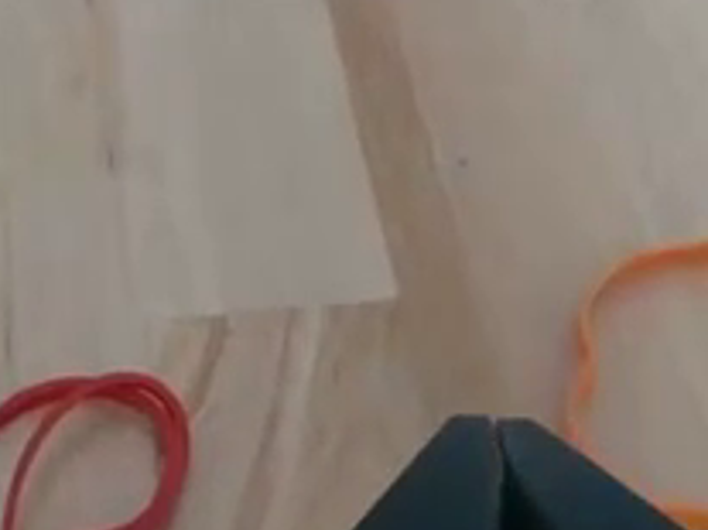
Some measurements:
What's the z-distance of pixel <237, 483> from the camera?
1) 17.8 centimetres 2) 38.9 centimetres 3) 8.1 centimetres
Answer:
1) 17.8 centimetres
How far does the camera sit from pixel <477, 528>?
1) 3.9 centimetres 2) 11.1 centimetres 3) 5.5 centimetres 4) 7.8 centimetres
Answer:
4) 7.8 centimetres
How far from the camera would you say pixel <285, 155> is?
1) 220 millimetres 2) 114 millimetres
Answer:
1) 220 millimetres
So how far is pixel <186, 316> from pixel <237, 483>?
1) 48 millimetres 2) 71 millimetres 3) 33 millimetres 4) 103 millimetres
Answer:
3) 33 millimetres
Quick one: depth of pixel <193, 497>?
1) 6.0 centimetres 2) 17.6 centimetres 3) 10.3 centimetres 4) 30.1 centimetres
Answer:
2) 17.6 centimetres
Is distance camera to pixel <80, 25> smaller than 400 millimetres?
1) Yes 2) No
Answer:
1) Yes
